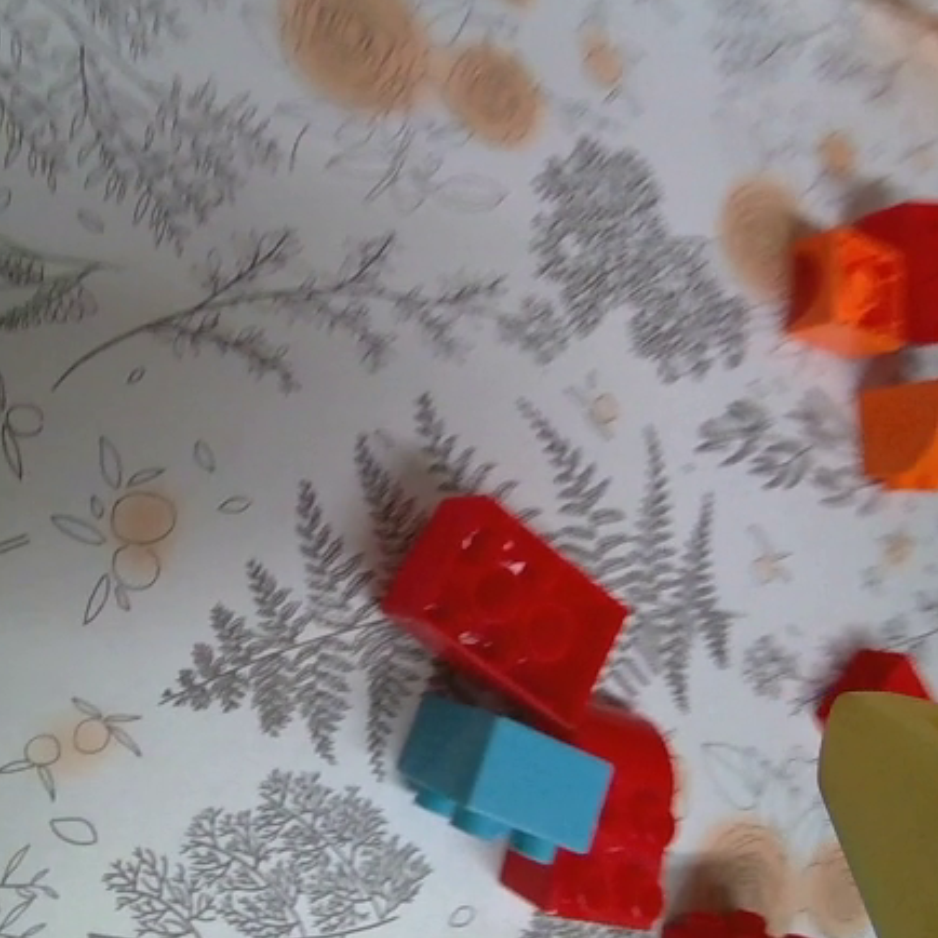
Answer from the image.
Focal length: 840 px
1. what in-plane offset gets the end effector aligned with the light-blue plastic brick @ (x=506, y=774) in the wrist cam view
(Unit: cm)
right by 2.2 cm / down by 6.3 cm
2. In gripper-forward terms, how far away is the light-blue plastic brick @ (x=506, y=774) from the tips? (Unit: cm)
5.1 cm
